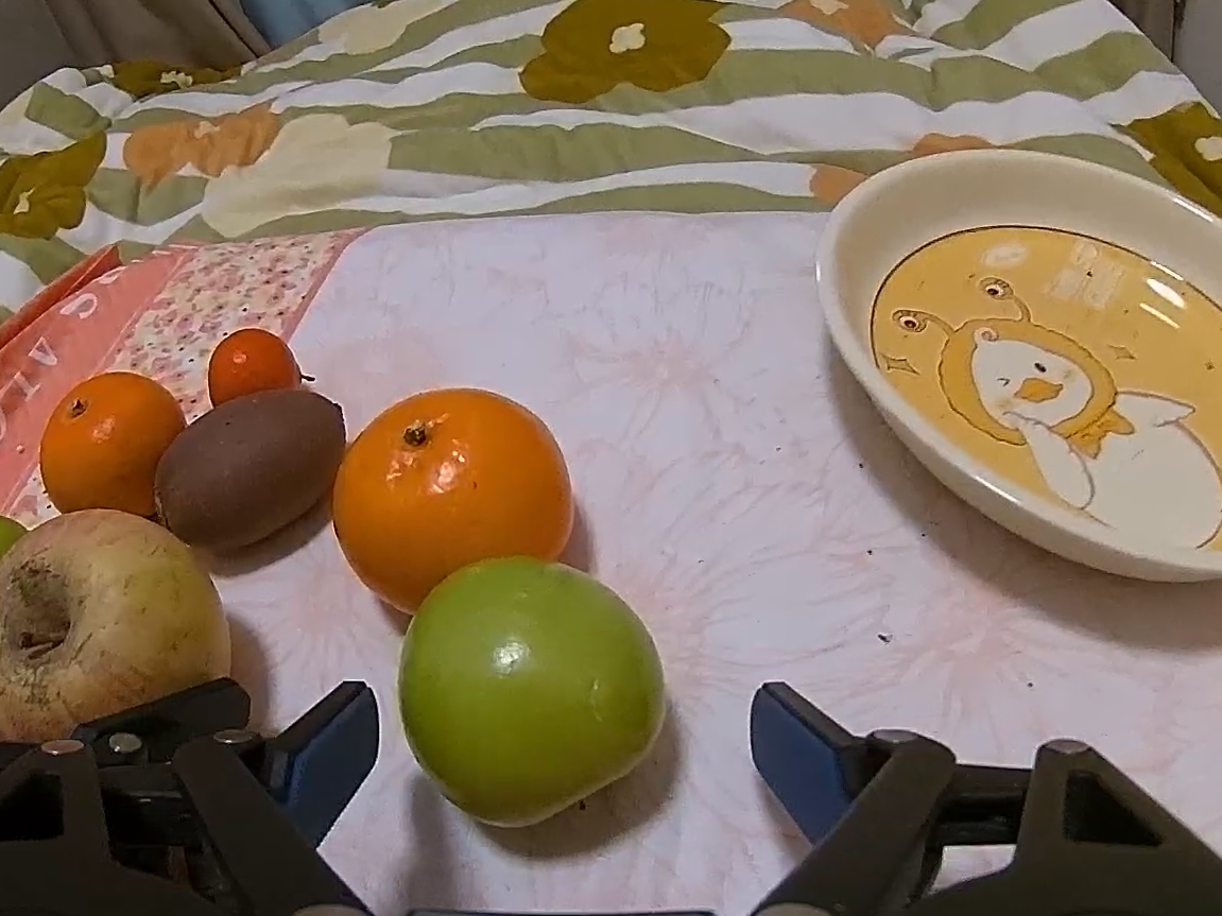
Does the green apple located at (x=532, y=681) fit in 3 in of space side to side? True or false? True.
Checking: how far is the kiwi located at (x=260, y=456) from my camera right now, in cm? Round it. It's 22 cm away.
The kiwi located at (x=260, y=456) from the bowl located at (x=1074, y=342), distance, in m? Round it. approx 0.27 m
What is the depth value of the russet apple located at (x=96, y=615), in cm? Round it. I'd say 16 cm.
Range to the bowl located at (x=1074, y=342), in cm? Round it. The camera is 22 cm from the bowl located at (x=1074, y=342).
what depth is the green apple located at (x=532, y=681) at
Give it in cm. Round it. 14 cm from the camera.
